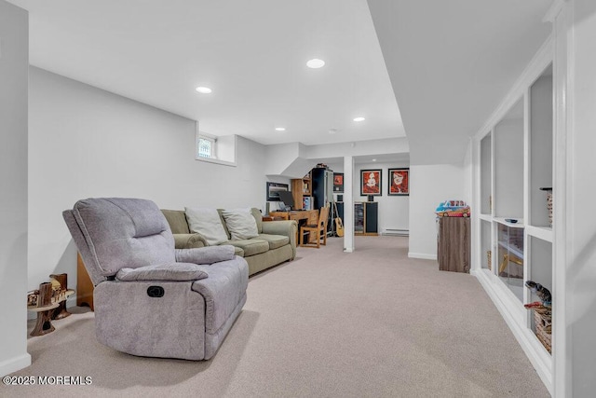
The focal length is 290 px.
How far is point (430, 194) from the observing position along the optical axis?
194 inches

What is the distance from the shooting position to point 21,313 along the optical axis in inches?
69.6

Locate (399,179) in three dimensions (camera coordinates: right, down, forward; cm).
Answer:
(282, -55, 822)

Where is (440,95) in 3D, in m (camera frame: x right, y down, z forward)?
(1.14, -0.83, 2.35)

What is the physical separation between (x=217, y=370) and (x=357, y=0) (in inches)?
88.8

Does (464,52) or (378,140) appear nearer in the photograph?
(464,52)

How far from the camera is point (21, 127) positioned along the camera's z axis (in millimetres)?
1781

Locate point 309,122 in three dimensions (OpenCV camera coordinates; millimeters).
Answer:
(173, -1134, 4367)

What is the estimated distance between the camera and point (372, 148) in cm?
559

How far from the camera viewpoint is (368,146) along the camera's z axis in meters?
5.63

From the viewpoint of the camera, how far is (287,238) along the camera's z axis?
15.1 ft

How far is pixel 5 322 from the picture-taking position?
66.3 inches

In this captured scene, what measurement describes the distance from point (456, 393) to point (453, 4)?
1.80 m

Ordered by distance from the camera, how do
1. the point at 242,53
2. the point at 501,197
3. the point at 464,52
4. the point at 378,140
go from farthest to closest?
the point at 378,140, the point at 501,197, the point at 242,53, the point at 464,52

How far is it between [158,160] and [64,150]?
3.45ft

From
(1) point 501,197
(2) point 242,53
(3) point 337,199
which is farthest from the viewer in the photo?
(3) point 337,199

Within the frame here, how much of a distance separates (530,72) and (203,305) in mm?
2457

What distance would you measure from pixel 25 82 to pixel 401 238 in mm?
7378

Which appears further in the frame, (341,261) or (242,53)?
(341,261)

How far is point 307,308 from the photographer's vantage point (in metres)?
2.63

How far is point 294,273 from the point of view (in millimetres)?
3902

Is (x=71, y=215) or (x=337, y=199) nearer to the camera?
(x=71, y=215)

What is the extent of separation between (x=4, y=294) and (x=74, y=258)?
4.10 feet
